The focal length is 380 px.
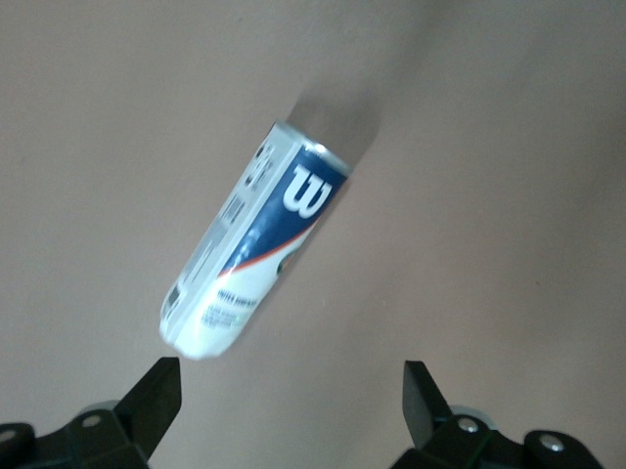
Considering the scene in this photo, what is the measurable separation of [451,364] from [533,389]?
0.09 m

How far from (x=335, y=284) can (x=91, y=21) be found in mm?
319

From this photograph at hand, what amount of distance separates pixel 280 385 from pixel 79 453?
333 millimetres

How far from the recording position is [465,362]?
38.9 centimetres

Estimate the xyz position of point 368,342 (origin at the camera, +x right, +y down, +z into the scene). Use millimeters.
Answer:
(54, 106, 388)

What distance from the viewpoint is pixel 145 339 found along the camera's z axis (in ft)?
1.31

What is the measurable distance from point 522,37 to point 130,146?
35.6cm

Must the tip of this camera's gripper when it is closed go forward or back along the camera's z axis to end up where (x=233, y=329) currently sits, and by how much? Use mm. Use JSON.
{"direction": "forward", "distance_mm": 162}

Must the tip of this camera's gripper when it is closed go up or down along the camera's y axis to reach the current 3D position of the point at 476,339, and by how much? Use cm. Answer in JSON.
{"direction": "down", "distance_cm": 4.0}

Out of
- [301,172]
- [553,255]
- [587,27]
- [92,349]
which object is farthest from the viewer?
[92,349]

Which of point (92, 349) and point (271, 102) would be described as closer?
point (271, 102)

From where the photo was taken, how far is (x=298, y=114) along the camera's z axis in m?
0.34

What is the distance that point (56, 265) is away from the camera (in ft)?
1.25

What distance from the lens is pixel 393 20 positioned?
12.37 inches

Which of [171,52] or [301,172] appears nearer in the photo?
[301,172]

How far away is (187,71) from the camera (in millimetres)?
331

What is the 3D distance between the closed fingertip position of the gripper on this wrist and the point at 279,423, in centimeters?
29.2

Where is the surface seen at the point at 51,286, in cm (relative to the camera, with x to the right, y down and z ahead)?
(-27.4, 5.0, 38.8)

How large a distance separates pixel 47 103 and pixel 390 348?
40.2 cm

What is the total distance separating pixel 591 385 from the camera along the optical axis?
15.27 inches

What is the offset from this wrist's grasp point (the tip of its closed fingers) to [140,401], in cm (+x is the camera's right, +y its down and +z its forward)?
(-4.4, -1.2, -4.7)

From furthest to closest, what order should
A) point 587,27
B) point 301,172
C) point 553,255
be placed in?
1. point 553,255
2. point 587,27
3. point 301,172

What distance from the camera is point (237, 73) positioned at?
33.0cm

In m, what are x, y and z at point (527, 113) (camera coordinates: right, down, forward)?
(0.184, -0.109, 0.327)

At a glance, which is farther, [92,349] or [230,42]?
[92,349]

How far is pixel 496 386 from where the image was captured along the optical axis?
0.39 m

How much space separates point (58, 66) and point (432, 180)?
351 millimetres
